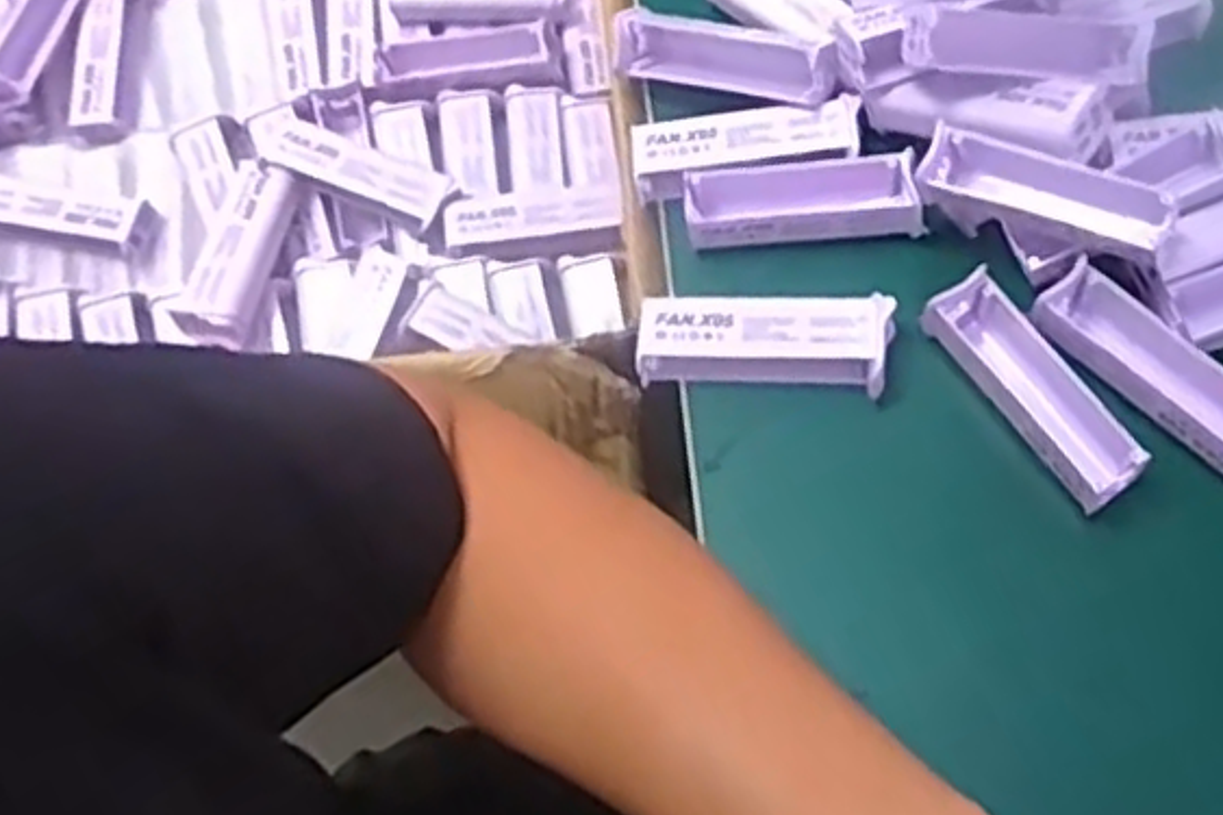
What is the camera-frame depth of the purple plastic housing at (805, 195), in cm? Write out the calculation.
Edge pixels: (684, 217), (919, 192)
Actual size across the line of sight: about 10.0 cm
Size in the image = sqrt((919 - 684)^2 + (217 - 192)^2) = 236 px
Focal length: about 1270 px
Distance = focal length * actual size / size in the image = 1270 * 10.0 / 236 = 53.8 cm
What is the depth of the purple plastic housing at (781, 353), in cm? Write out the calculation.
Edge pixels: (637, 330), (890, 349)
Actual size across the line of sight: about 10.3 cm
Size in the image = sqrt((890 - 637)^2 + (349 - 330)^2) = 254 px
Distance = focal length * actual size / size in the image = 1270 * 10.3 / 254 = 51.5 cm
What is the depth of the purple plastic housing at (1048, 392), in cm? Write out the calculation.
Edge pixels: (945, 291), (1124, 493)
Actual size across the line of sight: about 10.4 cm
Size in the image = sqrt((1124 - 945)^2 + (493 - 291)^2) = 270 px
Distance = focal length * actual size / size in the image = 1270 * 10.4 / 270 = 48.9 cm
